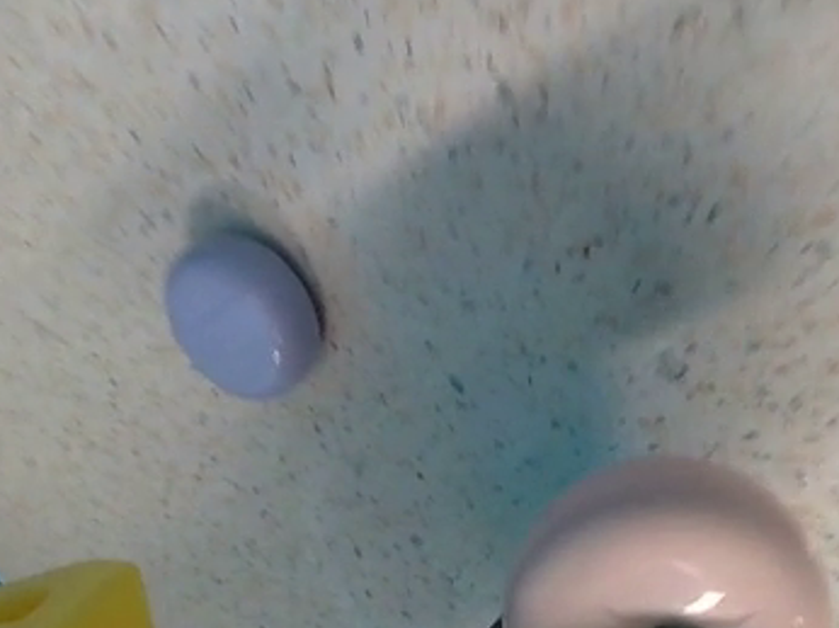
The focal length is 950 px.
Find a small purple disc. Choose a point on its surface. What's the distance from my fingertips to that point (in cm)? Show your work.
Where the fingertips would meet: at (526, 609), depth ≈ 9.3 cm
Small purple disc: at (243, 309), depth ≈ 25.2 cm
Forward = object depth − fingertip depth = 25.2 − 9.3 = 15.9 cm
Right of the fingertips ≈ -7.3 cm
Down from the fingertips ≈ -2.1 cm
Total distance = √(forward² + right² + down²) = √(15.9² + (-7.3)² + (-2.1)²) = 17.6 cm
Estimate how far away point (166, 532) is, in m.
0.38
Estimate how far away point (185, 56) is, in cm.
25.0
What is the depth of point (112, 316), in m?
0.33
